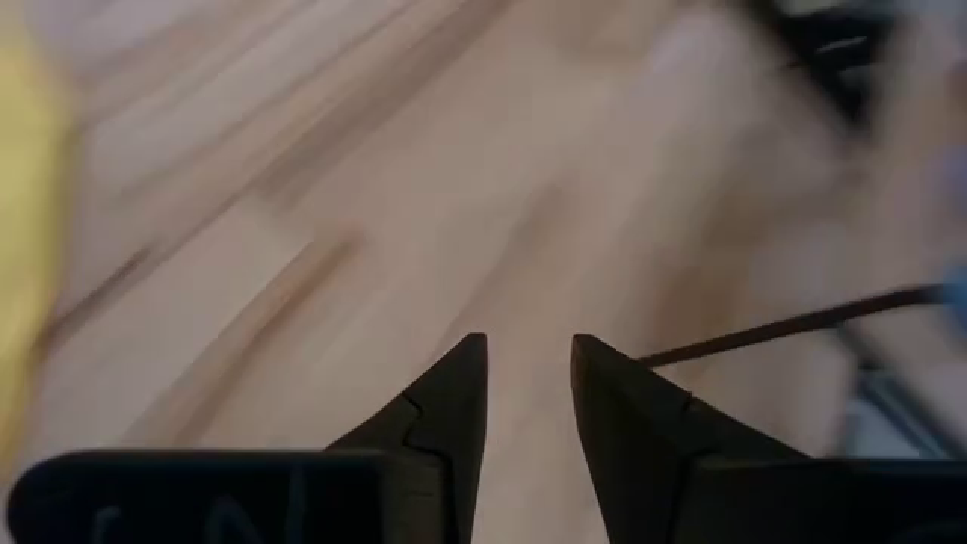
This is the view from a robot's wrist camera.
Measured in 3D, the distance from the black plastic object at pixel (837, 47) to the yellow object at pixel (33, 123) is 697 mm.
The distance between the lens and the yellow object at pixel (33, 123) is 216 mm.
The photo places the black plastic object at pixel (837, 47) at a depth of 536 mm.
